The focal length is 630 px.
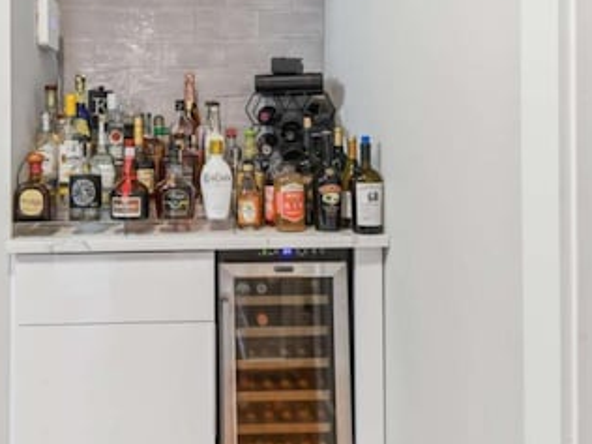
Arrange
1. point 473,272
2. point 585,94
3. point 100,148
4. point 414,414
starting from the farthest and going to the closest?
1. point 100,148
2. point 414,414
3. point 473,272
4. point 585,94

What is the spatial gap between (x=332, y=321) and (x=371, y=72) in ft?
2.39

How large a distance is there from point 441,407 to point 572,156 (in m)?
0.71

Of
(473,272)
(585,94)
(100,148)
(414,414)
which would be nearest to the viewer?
(585,94)

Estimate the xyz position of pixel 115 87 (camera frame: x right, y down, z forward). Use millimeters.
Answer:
(-659, -491, 2191)

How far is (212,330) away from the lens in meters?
1.77

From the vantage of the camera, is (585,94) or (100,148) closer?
(585,94)

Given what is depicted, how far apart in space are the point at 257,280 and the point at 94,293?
459mm

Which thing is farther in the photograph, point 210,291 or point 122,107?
point 122,107

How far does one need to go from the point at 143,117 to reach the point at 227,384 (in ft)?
2.99

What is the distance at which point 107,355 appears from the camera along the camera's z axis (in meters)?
1.72

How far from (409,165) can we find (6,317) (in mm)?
1157

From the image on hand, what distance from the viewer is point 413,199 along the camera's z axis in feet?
5.31

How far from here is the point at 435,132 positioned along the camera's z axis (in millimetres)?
1459

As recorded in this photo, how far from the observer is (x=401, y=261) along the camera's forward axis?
1.71m

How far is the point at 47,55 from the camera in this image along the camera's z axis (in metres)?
2.03

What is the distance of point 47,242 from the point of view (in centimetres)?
163

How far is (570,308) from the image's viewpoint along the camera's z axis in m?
1.06

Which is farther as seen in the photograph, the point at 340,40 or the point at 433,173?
the point at 340,40

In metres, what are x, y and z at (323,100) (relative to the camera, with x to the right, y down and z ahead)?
(0.09, -0.42, 2.16)

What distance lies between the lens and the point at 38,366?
1688 millimetres

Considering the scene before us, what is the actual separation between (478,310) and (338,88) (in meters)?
1.09

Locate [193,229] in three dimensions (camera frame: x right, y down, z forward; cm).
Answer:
(-30, 2, 181)
